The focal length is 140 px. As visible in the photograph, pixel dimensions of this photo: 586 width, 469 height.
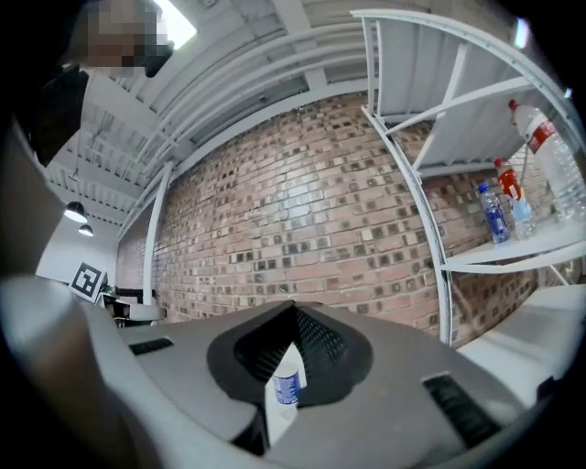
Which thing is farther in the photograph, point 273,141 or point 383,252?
point 273,141

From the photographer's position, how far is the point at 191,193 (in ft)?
3.868

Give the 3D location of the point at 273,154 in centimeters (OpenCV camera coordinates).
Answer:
(-14.0, -53.3, 88.7)

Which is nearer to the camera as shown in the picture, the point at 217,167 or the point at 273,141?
the point at 273,141

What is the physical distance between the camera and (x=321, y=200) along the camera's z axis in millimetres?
678

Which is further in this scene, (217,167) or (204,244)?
(217,167)

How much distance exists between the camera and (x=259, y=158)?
92.6 cm

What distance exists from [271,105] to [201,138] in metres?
1.310

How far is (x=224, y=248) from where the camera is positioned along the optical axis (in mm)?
830

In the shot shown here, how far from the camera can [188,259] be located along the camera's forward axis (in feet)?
3.138

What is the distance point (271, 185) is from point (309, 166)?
0.839 feet

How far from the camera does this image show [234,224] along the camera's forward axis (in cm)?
84.4

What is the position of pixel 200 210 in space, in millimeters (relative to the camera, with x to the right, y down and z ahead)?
(-779, -176, 1037)

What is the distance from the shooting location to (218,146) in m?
1.224

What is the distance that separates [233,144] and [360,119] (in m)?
1.094

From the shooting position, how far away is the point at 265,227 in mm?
756

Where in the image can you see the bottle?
(287, 385)

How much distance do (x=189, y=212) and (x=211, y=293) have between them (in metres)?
0.790
